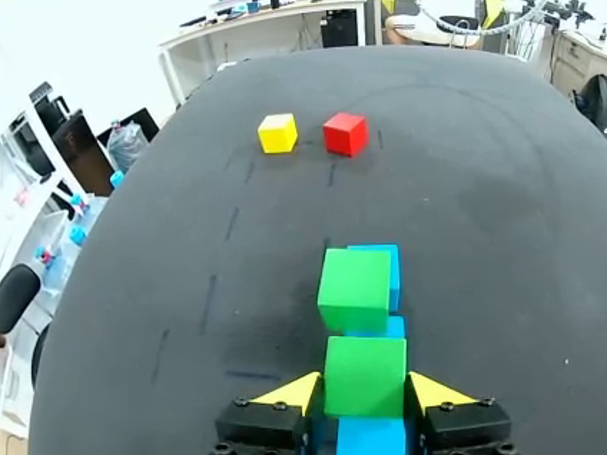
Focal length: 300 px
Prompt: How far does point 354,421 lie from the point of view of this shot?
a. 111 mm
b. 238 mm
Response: a. 111 mm

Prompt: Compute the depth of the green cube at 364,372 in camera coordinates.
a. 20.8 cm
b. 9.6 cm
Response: b. 9.6 cm

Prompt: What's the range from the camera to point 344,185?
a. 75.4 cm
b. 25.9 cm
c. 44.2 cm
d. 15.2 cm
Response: b. 25.9 cm

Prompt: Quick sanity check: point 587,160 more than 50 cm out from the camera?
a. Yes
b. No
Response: b. No

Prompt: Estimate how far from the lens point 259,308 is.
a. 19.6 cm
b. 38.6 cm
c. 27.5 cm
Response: a. 19.6 cm

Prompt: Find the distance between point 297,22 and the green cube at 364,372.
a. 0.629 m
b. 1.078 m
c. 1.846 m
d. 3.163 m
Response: d. 3.163 m

